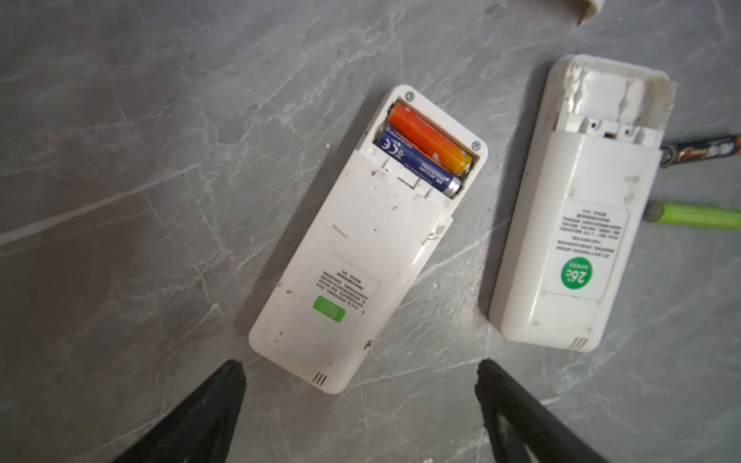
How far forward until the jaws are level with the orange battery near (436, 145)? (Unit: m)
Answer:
It's 0.058 m.
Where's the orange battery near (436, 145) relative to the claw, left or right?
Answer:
Looks like right.
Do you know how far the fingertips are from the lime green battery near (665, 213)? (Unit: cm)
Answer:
16.6 cm away.
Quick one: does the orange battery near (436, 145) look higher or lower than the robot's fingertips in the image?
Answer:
The orange battery near (436, 145) is higher in the image.
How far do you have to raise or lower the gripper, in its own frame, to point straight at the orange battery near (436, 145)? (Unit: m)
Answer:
The gripper should go 0.066 m up.
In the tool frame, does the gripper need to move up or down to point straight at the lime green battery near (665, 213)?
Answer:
Go up.
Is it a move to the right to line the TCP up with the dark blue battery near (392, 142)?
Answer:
yes
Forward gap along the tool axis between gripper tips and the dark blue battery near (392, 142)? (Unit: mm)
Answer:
57 mm along the approach axis.
